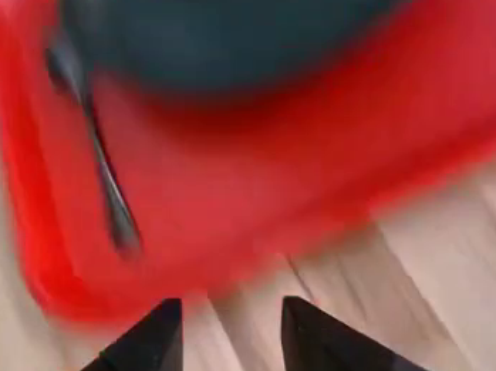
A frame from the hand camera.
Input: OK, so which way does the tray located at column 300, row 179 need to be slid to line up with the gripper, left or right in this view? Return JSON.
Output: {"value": "left"}
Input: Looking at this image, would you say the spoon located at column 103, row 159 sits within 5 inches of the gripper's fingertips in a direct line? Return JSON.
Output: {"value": false}
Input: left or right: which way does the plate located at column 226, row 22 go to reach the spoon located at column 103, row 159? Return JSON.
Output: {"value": "left"}
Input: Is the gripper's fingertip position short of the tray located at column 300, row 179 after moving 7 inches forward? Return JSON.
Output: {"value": false}
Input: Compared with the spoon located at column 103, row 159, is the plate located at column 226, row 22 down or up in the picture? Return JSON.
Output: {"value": "up"}
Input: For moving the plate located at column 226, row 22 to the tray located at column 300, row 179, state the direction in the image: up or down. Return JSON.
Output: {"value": "down"}
